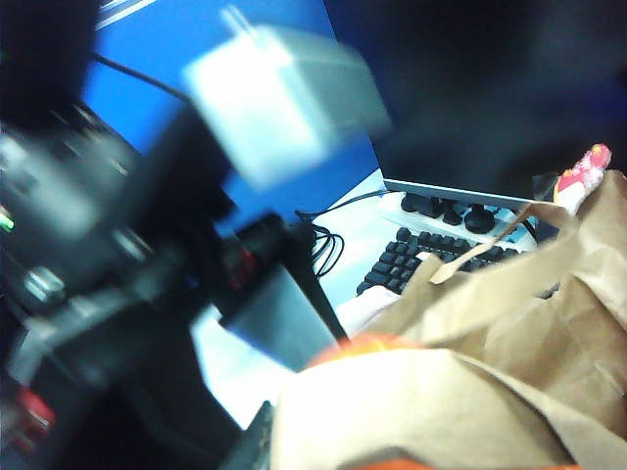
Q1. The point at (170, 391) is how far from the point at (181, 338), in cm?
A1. 1.6 cm

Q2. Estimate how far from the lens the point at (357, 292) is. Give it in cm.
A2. 64.1 cm

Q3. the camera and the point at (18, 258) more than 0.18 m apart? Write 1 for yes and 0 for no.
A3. 0

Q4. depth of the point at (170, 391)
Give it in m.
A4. 0.131 m

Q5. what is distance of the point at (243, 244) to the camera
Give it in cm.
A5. 17.3 cm

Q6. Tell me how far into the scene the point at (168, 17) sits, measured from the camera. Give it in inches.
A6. 23.9 in

